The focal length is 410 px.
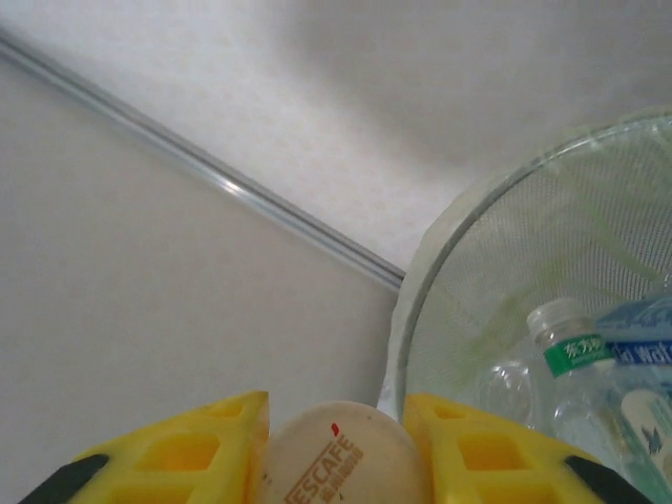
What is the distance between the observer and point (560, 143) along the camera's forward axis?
289 millimetres

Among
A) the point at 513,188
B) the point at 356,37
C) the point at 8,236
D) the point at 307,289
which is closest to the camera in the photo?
the point at 513,188

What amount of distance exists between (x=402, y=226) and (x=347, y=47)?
0.381 meters

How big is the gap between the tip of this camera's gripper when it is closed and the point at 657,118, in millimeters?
259

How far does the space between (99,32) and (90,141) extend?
8.05 inches

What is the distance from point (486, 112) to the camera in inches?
19.74

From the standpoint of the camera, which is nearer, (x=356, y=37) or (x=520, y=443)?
(x=520, y=443)

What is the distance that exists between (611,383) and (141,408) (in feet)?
2.117

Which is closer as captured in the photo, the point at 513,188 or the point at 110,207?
the point at 513,188

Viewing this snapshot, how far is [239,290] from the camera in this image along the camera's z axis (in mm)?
791

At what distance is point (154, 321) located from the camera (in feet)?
2.284

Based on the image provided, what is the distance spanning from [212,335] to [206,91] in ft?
1.348

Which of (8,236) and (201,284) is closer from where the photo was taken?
(8,236)

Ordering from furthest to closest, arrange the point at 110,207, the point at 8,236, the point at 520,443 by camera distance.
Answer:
the point at 110,207 > the point at 8,236 > the point at 520,443

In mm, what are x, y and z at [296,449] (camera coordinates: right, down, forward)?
(-7, 33, 70)

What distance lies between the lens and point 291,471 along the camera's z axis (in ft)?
0.220

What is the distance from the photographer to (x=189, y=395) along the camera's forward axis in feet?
2.283

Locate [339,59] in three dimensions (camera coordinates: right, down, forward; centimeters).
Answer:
(0.5, -23.7, 49.7)

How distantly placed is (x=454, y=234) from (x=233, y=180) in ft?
1.868

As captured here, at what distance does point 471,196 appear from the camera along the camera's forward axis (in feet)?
1.112

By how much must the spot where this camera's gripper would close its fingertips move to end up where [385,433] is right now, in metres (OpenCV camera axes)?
(0.008, -0.005, -0.020)

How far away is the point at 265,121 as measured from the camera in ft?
2.108

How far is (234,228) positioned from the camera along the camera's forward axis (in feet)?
2.687

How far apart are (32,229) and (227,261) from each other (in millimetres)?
312

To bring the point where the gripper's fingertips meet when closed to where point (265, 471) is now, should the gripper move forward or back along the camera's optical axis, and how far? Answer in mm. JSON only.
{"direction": "back", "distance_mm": 24}

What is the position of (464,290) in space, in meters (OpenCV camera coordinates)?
(0.111, 0.030, 0.357)

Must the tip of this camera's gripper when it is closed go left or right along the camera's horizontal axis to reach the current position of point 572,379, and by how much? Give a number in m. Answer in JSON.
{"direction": "right", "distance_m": 0.157}
